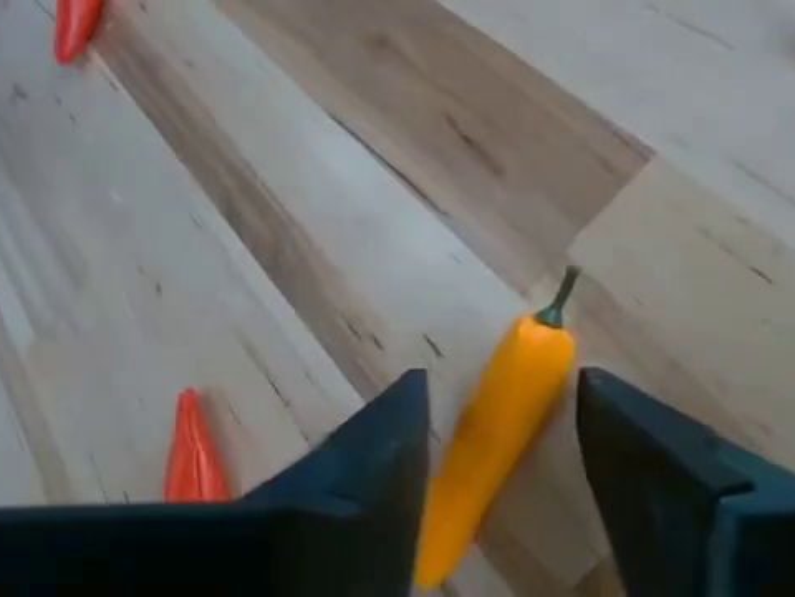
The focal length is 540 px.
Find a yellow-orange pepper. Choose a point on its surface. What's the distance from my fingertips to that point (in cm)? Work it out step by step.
Where the fingertips would meet: at (517, 390), depth ~ 10.9 cm
Yellow-orange pepper: at (496, 423), depth ~ 10.5 cm
Forward = object depth - fingertip depth = 10.5 - 10.9 = -0.4 cm
Right of the fingertips ~ -0.5 cm
Down from the fingertips ~ 0.6 cm
Total distance = sqrt(forward**2 + right**2 + down**2) = sqrt((-0.4)**2 + (-0.5)**2 + 0.6**2) = 0.9 cm
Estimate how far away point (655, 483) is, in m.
0.073
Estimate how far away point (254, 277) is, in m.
0.150
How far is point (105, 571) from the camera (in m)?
0.035
